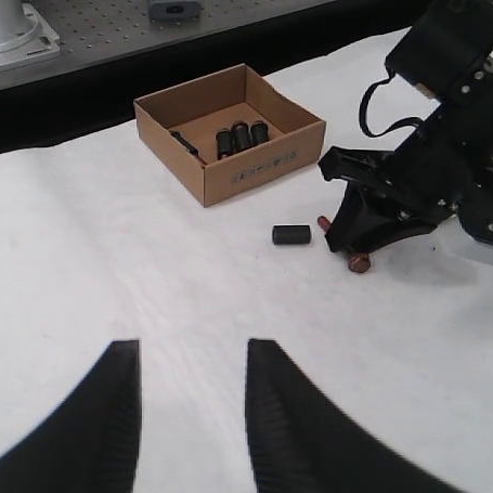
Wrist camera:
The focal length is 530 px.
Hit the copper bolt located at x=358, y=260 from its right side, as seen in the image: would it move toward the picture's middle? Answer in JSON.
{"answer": "yes"}
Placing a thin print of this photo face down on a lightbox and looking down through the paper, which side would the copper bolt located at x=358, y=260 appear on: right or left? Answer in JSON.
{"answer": "left"}
